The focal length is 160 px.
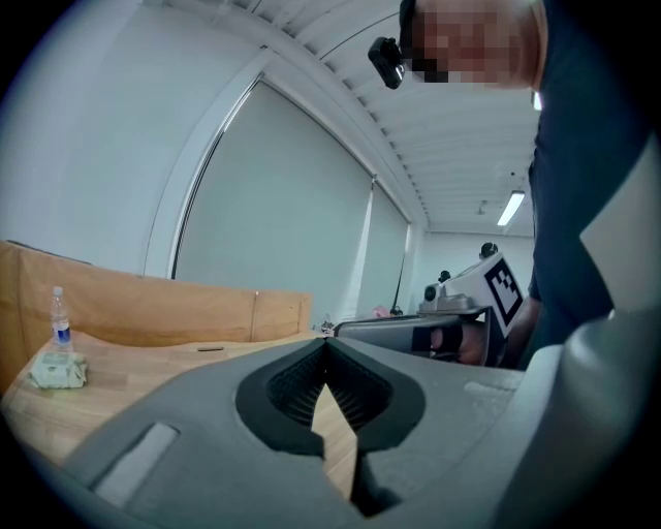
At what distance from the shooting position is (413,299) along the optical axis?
3.415 meters

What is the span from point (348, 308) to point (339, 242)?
0.841m

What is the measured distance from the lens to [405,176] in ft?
7.929

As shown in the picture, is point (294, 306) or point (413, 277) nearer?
point (294, 306)

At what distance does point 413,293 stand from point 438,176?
2.567 m

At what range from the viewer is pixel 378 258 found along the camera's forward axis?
7.899ft

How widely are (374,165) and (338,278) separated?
167.7 centimetres

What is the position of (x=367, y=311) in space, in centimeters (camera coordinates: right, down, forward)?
(55.4, 73.5, 224.6)

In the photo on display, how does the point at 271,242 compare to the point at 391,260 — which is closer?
the point at 271,242

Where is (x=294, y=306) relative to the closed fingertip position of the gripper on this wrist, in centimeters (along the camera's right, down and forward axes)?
(-24.0, 23.3, 87.6)

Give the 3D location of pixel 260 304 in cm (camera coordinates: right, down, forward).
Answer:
(-38.4, 23.0, 80.4)

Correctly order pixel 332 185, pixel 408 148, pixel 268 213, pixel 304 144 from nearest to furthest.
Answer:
pixel 268 213
pixel 304 144
pixel 332 185
pixel 408 148

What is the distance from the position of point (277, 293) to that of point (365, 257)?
1.462 meters

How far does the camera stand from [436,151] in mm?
1718

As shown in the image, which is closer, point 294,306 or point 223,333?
point 223,333

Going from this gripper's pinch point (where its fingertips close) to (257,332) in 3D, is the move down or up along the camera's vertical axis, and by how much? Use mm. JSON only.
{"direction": "down", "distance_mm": 339}

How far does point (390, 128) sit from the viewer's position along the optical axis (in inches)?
63.04

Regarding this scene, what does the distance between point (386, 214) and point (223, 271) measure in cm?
254.1

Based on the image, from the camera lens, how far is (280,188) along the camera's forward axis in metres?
1.090

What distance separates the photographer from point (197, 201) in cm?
68.4

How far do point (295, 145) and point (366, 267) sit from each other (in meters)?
1.660

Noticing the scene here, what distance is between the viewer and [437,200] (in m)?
2.932

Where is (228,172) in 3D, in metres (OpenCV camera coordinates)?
(-0.635, -0.569, 0.791)

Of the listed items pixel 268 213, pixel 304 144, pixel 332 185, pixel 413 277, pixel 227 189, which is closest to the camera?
pixel 227 189

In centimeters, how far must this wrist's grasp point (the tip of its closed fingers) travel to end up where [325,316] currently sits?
157.5

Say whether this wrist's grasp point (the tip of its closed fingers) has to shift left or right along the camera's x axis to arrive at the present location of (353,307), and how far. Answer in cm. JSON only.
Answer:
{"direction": "right", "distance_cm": 29.6}

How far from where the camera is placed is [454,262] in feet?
10.958
